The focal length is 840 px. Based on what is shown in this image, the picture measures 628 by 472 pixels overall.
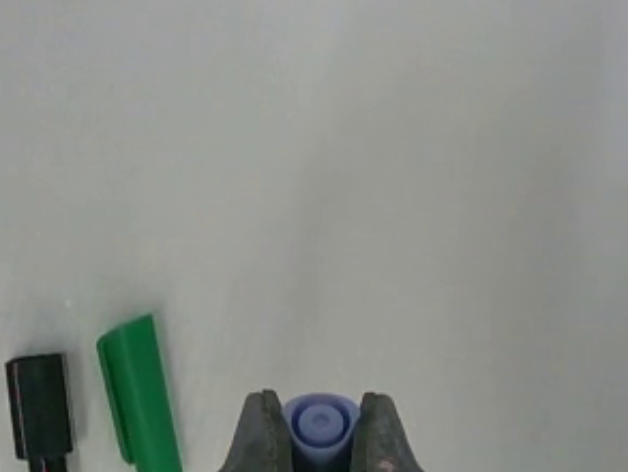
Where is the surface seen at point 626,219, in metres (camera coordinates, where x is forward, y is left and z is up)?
(0.233, -0.088, 0.004)

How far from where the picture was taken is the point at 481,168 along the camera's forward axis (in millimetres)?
225

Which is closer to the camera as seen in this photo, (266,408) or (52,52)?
(266,408)

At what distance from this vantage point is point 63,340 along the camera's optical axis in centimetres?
20.2

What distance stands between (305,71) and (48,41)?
2.46 inches

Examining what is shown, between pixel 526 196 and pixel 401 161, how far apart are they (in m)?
0.04

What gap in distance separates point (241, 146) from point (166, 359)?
0.184 ft

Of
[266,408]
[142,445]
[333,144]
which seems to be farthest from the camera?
[333,144]

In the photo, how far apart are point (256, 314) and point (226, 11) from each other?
0.08 metres

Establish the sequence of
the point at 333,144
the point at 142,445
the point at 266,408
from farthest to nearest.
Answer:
the point at 333,144
the point at 142,445
the point at 266,408

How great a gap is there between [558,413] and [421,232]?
0.06 meters

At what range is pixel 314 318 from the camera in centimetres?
21.5

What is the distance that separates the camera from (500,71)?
22.7cm

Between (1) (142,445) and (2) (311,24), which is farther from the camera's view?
(2) (311,24)

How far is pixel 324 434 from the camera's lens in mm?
124

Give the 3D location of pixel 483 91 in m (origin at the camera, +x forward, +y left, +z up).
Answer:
(0.226, -0.045, 0.038)

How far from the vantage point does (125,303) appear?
0.21 m

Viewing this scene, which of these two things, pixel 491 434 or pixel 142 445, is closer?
pixel 142 445

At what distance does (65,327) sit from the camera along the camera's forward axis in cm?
20.3

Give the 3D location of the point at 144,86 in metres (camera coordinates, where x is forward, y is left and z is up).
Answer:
(0.209, 0.041, 0.036)

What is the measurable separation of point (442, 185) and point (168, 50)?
0.08 meters

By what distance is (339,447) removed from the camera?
12.3cm

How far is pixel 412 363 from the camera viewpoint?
0.720ft
